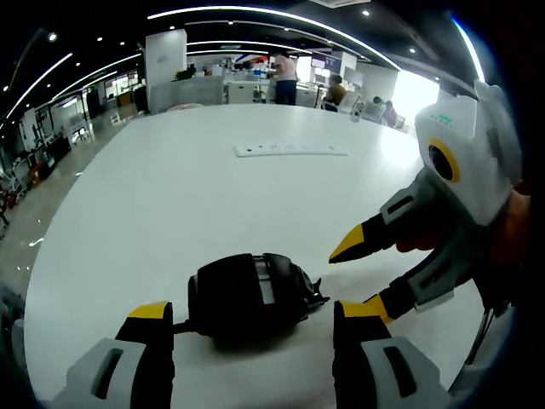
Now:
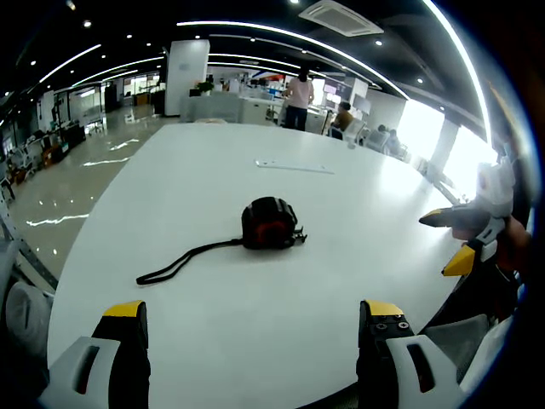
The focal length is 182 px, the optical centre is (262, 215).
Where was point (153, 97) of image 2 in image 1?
[136, 95]
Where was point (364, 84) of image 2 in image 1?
[352, 58]
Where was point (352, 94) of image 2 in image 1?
[342, 67]
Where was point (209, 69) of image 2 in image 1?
[189, 59]
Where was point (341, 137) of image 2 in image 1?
[336, 111]
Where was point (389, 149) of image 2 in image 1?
[387, 121]
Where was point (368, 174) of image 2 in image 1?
[382, 152]
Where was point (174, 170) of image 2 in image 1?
[121, 183]
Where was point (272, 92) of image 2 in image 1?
[258, 73]
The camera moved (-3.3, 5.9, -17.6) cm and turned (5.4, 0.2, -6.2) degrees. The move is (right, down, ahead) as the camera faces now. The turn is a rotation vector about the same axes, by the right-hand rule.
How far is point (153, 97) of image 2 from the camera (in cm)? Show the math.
Match in image 1: (136, 95)
Lens distortion: too large to triangulate
Estimated depth ≈ 408.8 cm
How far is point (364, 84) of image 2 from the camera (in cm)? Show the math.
Match in image 1: (352, 58)
Lens distortion: too large to triangulate
Estimated depth ≈ 473.4 cm
